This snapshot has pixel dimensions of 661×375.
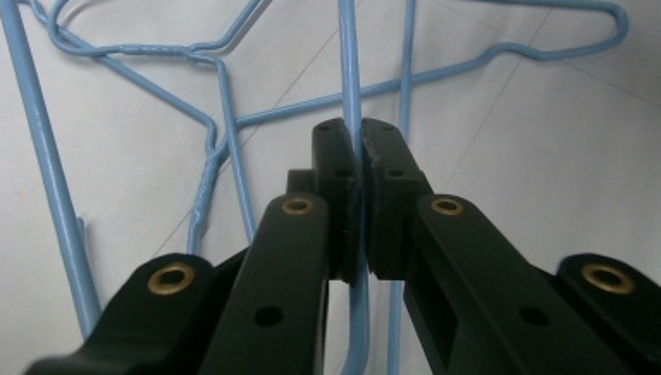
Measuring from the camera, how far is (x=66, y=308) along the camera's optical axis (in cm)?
15.8

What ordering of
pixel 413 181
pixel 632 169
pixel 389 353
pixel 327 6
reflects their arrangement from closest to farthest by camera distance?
pixel 413 181 < pixel 389 353 < pixel 632 169 < pixel 327 6

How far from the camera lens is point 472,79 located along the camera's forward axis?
7.52 inches

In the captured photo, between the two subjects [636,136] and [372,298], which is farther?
[636,136]

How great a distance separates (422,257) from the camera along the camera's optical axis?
0.262 ft

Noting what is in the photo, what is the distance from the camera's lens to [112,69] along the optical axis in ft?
0.648

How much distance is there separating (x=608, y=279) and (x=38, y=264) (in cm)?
20.5

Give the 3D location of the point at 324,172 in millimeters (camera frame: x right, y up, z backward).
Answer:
(-1, 3, -89)

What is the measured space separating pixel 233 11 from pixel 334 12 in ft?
0.189

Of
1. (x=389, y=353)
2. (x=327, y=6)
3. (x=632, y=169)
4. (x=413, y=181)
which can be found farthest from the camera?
(x=327, y=6)

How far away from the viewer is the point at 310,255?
6.6 centimetres

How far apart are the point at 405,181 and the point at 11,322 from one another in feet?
0.587

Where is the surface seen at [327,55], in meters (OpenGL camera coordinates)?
(-0.001, 0.070, -0.198)

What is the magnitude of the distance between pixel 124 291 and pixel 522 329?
0.196 feet

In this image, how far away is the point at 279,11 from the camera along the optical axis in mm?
209

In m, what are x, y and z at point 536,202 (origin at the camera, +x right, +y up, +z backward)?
(0.093, -0.007, -0.170)

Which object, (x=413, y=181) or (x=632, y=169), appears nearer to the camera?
(x=413, y=181)

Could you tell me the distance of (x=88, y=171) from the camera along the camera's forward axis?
179mm

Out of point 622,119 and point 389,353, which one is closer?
point 389,353

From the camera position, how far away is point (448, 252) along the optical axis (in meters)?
0.066

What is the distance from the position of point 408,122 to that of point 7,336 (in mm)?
200

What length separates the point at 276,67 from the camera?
19.7cm

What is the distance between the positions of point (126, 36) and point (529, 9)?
0.224 m
